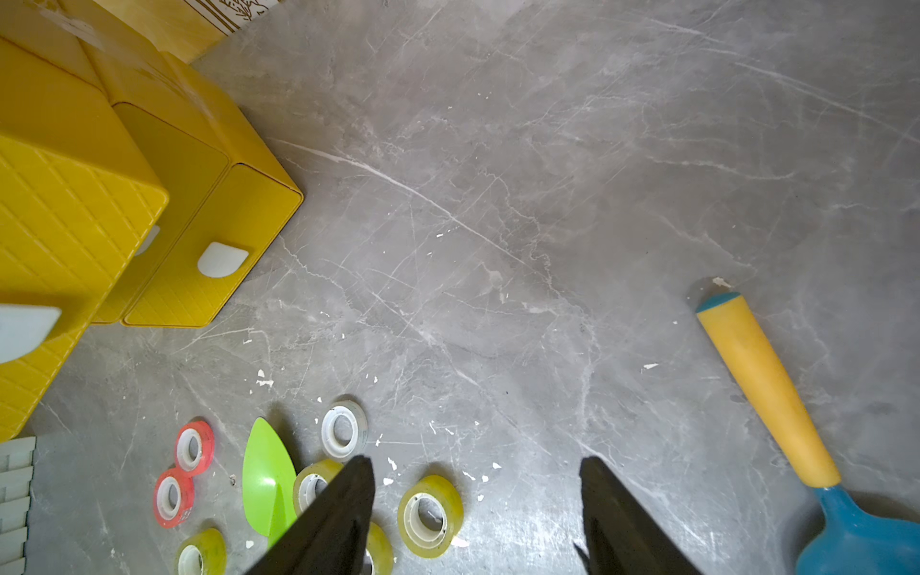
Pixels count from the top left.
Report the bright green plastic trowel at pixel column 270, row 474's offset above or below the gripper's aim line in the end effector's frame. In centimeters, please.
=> The TCP, moving up or down in the tool frame to center on the bright green plastic trowel at pixel column 270, row 474, needs to go 19.8 cm down.
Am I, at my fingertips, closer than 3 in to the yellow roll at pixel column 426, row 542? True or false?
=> false
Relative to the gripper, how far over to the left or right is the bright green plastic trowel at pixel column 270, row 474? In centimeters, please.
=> Best guess: 19.3 cm left.
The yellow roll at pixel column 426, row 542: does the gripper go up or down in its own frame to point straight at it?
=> In gripper coordinates, the vertical direction toward the yellow roll at pixel column 426, row 542 is down.
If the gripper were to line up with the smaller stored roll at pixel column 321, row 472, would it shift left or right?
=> For the smaller stored roll at pixel column 321, row 472, it's left.
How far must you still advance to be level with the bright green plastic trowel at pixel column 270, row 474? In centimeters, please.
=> 13.8 cm along the approach axis.
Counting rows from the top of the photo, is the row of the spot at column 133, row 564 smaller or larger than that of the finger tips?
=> The row number is larger for the spot at column 133, row 564.
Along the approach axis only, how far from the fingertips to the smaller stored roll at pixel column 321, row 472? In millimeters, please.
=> The smaller stored roll at pixel column 321, row 472 is 118 mm ahead.
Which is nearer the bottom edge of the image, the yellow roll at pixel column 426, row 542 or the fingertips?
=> The yellow roll at pixel column 426, row 542 is nearer the bottom of the image than the fingertips.
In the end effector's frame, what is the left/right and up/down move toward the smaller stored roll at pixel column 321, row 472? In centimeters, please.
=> The in-plane displacement from the gripper axis to the smaller stored roll at pixel column 321, row 472 amounts to 12.8 cm left and 16.6 cm down.
